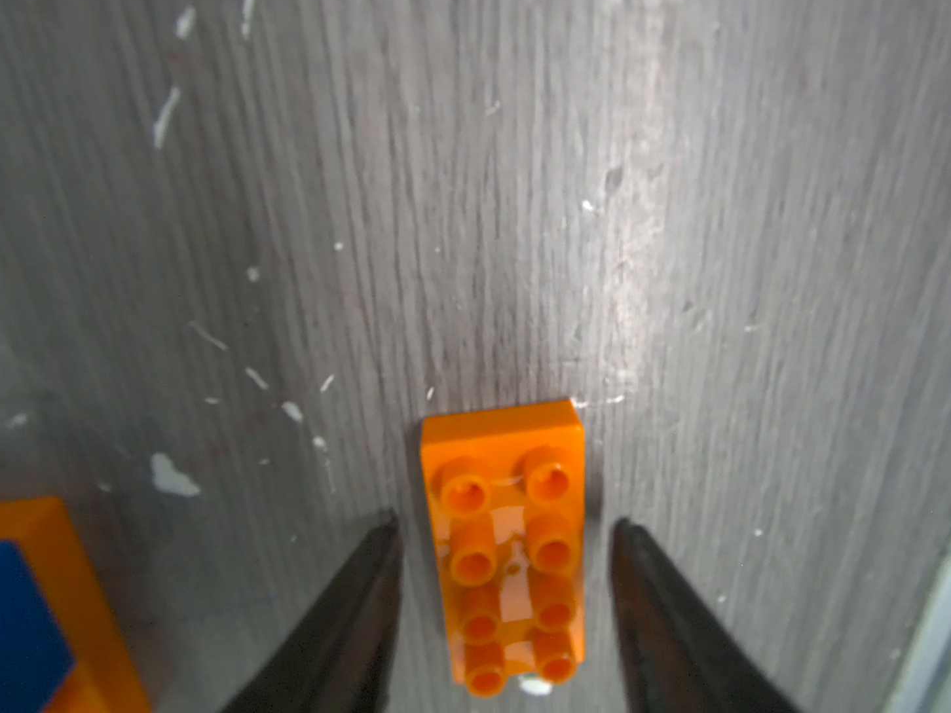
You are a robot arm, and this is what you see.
The gripper's vertical error to the orange oblong lego brick at (508, 546), expressed in its own frame, is 0.006 meters up.
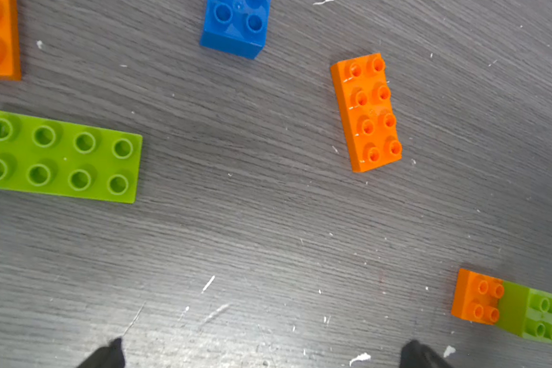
The gripper's vertical error to the loose lego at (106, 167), expressed in its own frame, is 0.027 meters up.
